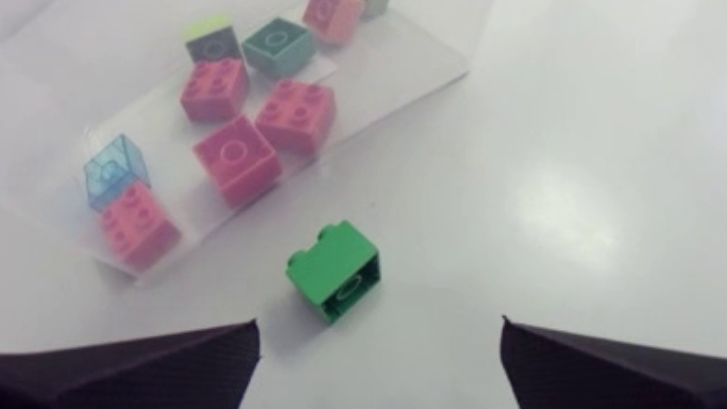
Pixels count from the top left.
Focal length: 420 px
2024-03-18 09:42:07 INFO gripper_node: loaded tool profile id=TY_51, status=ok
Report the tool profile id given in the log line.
The tool profile id is TY_51.
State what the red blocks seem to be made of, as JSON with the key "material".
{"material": "plastic"}
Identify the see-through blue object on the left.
It is a translucent blue toy building brick.
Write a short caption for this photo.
Toy bricks on a white surface
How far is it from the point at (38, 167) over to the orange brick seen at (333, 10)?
11.3 cm
